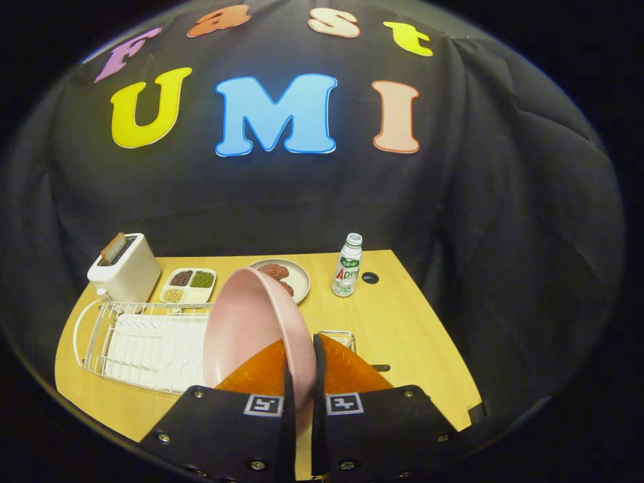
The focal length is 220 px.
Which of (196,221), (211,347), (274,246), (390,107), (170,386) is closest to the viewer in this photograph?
(211,347)

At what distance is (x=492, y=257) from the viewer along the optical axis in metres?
0.573

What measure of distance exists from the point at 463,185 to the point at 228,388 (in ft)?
2.887

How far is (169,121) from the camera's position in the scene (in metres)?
0.426

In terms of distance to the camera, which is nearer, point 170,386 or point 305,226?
point 170,386

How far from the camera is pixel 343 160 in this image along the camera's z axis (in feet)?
2.006

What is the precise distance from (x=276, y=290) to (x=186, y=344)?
1.348ft

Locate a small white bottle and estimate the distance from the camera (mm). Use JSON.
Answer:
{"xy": [347, 265], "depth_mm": 507}

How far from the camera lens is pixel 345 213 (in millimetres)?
712

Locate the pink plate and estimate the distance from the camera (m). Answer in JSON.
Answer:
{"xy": [248, 322], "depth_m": 0.212}

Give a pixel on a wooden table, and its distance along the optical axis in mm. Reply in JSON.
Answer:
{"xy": [409, 322], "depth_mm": 496}

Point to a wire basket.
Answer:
(342, 336)

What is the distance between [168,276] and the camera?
0.567m

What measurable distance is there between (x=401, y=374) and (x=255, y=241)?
61.7cm

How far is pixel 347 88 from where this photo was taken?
0.483 metres

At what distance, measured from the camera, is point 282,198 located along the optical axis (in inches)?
25.47

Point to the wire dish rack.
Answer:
(141, 342)

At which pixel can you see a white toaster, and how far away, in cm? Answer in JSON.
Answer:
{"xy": [124, 272], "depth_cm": 36.9}

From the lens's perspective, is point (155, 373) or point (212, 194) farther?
point (212, 194)

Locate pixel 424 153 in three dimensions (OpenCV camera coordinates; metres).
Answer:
(0.354, -0.343, 0.635)

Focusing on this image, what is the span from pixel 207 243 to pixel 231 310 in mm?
540

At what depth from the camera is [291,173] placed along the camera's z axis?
60.9cm

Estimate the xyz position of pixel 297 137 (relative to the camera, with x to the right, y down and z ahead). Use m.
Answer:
(-0.064, -0.337, 0.550)
